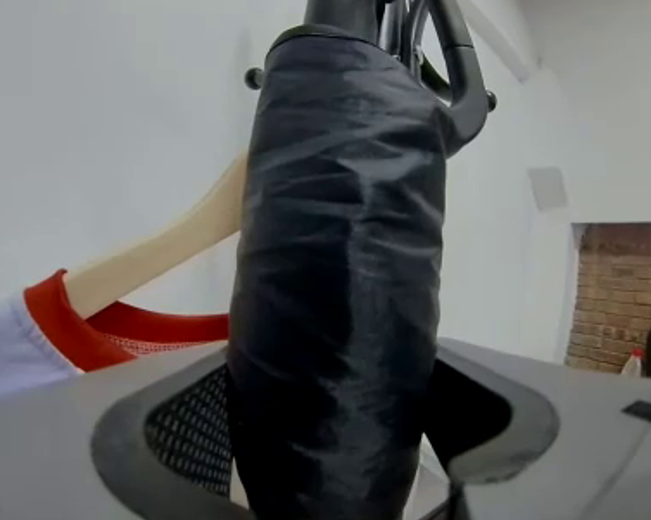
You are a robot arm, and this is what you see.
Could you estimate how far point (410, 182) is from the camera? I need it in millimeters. 73 mm
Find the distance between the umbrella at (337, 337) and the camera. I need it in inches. 2.9 in
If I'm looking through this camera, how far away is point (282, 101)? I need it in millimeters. 71 mm
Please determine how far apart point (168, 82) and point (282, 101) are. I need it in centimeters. 40.1 cm
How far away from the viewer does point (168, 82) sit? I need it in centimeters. 31.0 cm
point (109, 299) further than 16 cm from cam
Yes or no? no
